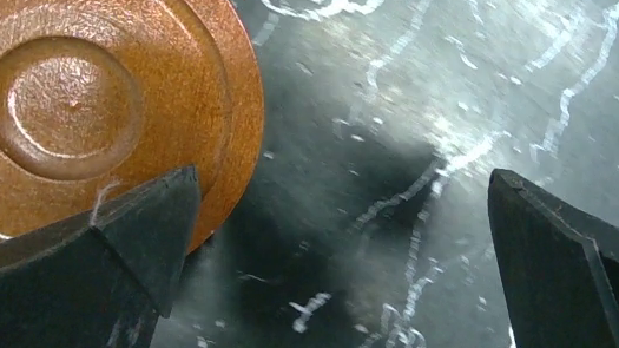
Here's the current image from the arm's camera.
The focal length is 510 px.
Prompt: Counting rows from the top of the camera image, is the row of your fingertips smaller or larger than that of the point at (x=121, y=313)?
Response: smaller

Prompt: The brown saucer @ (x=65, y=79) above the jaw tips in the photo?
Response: yes

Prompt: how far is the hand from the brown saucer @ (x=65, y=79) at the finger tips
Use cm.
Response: 8.3

